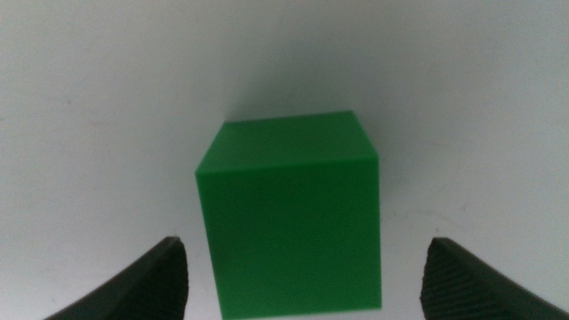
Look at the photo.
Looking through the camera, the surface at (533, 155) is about 6.0 inches away.
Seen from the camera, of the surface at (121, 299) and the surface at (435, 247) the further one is the surface at (435, 247).
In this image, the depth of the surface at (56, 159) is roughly 6.2 inches.
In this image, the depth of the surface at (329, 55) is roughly 5.6 inches.
